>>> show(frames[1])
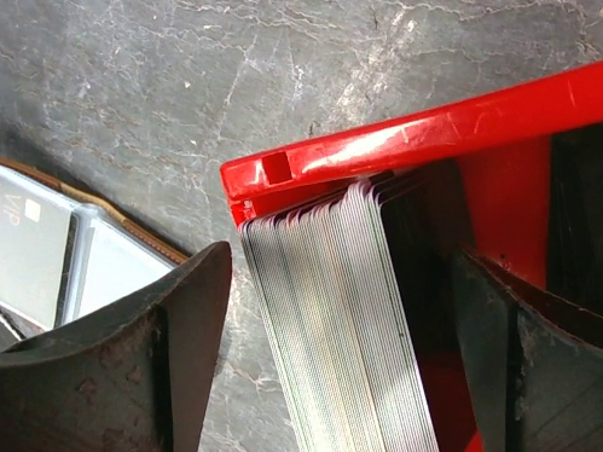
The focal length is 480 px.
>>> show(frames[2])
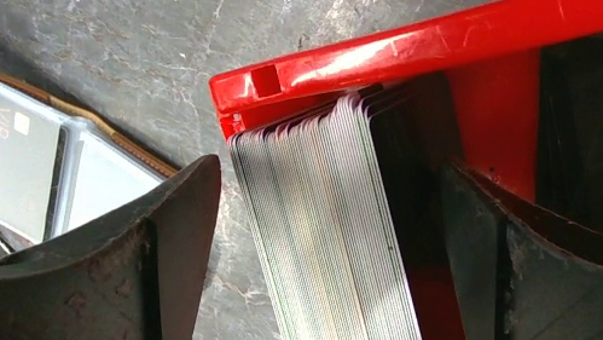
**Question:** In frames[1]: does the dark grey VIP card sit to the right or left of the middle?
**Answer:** Left

